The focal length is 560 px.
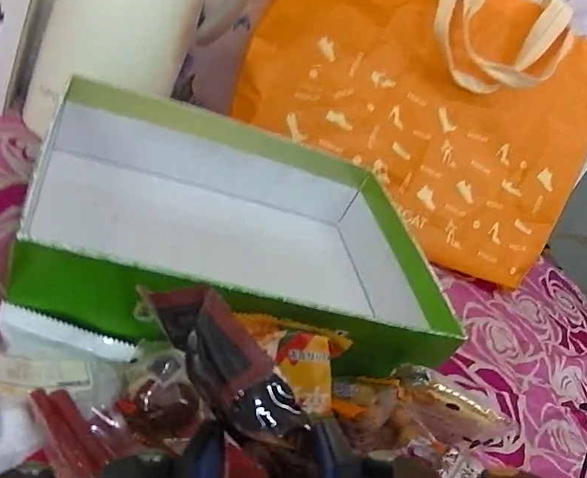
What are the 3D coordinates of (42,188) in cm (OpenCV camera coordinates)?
(-18.1, -4.0, 37.3)

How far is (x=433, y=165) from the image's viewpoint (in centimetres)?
54.5

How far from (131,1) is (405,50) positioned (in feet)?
0.864

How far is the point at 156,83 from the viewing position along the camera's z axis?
17.91 inches

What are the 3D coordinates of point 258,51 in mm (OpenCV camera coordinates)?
(-30, -169, 477)

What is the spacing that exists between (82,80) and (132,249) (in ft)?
0.463

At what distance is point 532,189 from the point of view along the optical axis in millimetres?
557

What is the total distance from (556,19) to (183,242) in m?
0.418

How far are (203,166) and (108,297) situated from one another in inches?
8.54

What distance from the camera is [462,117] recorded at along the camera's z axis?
0.544 meters

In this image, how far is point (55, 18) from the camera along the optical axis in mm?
408

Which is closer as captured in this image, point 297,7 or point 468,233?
point 297,7

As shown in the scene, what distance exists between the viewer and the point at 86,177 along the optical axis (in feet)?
1.344

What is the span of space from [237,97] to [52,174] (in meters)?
0.181

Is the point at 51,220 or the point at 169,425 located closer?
the point at 169,425

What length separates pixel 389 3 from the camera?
495 millimetres

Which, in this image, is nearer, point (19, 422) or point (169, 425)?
point (19, 422)

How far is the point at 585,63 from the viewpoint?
52.8 centimetres

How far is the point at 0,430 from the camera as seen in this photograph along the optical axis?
0.193m

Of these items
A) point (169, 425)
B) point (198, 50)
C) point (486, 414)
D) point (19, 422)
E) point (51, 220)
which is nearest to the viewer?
point (19, 422)

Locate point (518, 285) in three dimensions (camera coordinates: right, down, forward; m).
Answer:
(0.245, 0.046, 0.570)

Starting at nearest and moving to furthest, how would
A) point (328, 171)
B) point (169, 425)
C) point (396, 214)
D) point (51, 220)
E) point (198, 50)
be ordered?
point (169, 425), point (51, 220), point (396, 214), point (328, 171), point (198, 50)

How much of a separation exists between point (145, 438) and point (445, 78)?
17.67 inches
